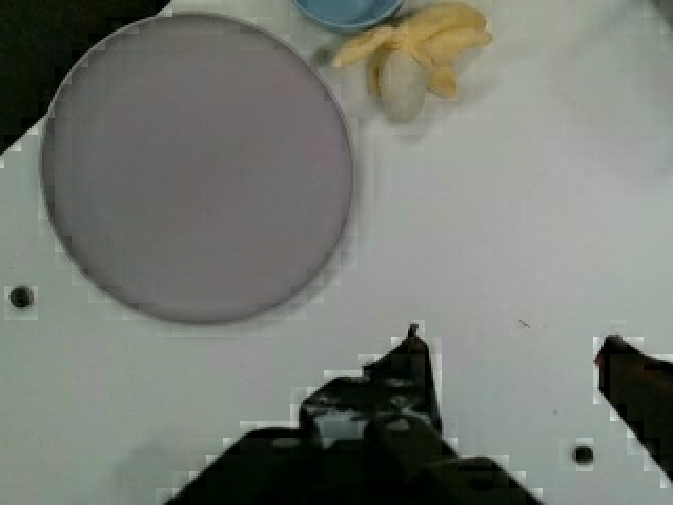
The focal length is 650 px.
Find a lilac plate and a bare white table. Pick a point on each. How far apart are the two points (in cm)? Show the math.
Lilac plate: pixel (198, 165), depth ≈ 51.9 cm
Bare white table: pixel (524, 209), depth ≈ 54.2 cm
Gap in the image plane ≈ 26.7 cm
Depth gap = 54.2 − 51.9 = 2.3 cm
Total distance = √(gap in the image plane² + depth gap²) = √(26.7² + 2.3²) = 26.8 cm
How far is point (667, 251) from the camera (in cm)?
53.6
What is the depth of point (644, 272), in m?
0.54
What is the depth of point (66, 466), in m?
0.54
